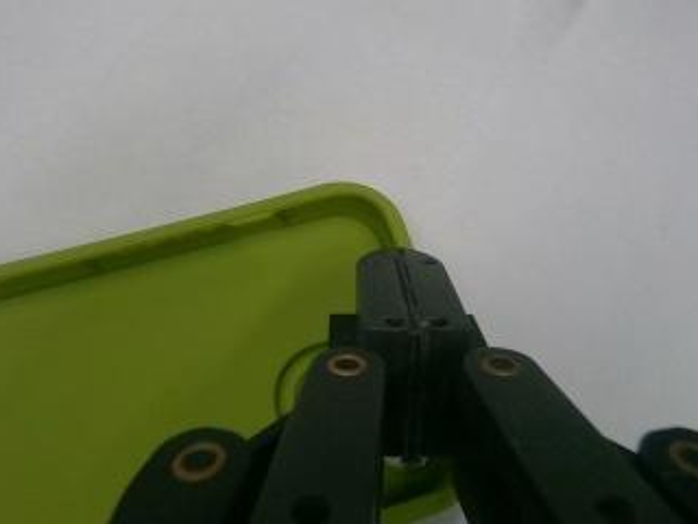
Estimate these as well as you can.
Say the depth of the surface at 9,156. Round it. 13 centimetres
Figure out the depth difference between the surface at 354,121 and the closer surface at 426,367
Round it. 7 centimetres
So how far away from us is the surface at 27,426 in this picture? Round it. 9 centimetres
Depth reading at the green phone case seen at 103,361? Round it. 10 centimetres
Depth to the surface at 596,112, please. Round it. 14 centimetres
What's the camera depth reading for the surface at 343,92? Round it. 14 centimetres
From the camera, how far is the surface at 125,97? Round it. 14 centimetres
